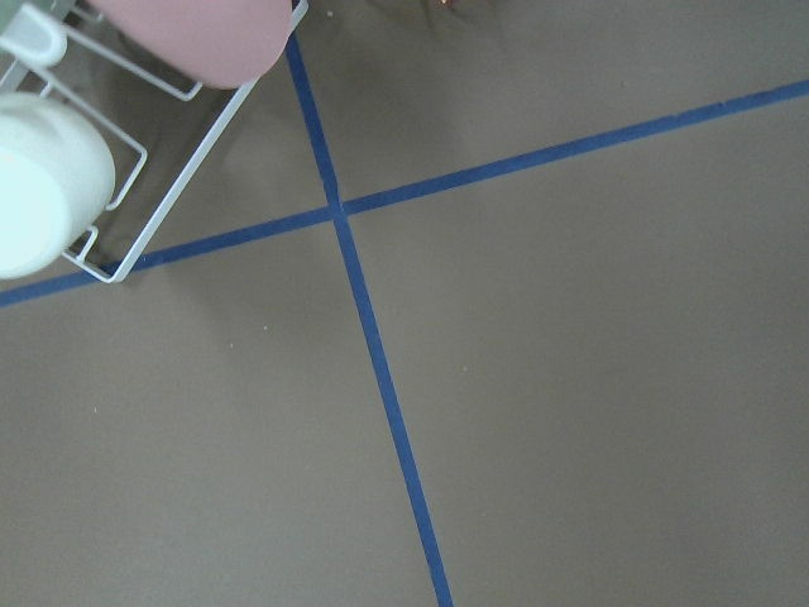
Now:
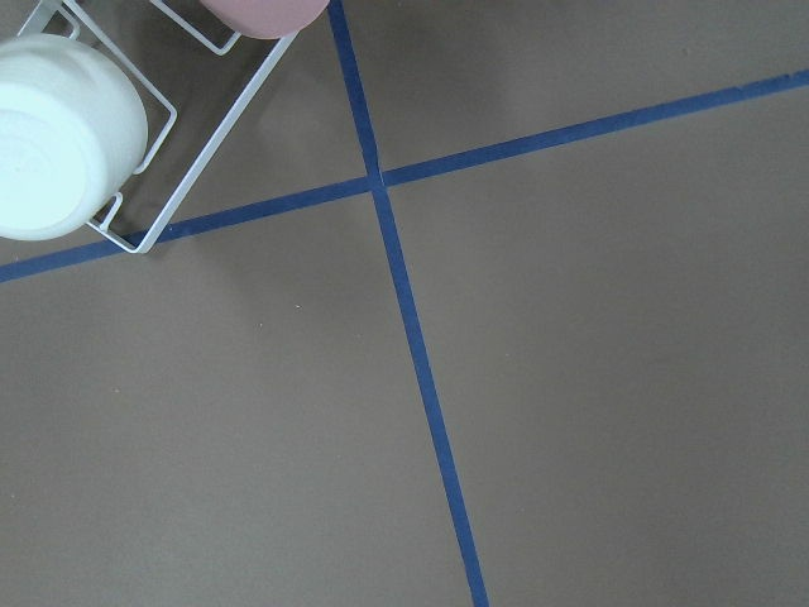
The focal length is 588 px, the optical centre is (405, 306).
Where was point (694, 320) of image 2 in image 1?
[639, 335]
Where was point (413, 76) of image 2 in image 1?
[369, 112]
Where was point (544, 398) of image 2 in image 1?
[499, 411]
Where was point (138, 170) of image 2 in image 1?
[110, 206]
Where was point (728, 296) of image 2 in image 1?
[670, 312]
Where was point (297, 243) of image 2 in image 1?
[263, 270]
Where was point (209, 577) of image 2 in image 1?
[186, 585]
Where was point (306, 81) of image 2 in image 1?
[269, 119]
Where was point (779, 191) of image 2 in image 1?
[715, 212]
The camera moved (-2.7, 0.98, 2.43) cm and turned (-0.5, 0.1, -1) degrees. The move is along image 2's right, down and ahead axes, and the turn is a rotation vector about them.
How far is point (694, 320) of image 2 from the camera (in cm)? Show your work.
Match in image 1: (639, 335)
Lens distortion: small
Corrected for the turn = (639, 335) rotated by (0.5, -0.1, 1) degrees = (637, 334)
Shift in x = 637 - 694 = -57 px
Pixels from centre = 637 - 405 = 232 px
Depth = (focal length × move right - pixels from centre × move ahead) / shift = (588 × (-2.7) - 232 × 2.43) / (-57) = (-1587.6 - 563.76) / (-57) = -2151.36 / (-57) = 37.7 cm
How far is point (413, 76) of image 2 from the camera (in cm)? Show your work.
Match in image 1: (369, 112)
Lens distortion: small
Corrected for the turn = (369, 112) rotated by (0.5, -0.1, 1) degrees = (371, 106)
Shift in x = 371 - 413 = -42 px
Pixels from centre = 371 - 405 = -34 px
Depth = (focal length × move right - pixels from centre × move ahead) / shift = (588 × (-2.7) - (-34) × 2.43) / (-42) = (-1587.6 - (-82.62)) / (-42) = -1504.98 / (-42) = 35.8 cm
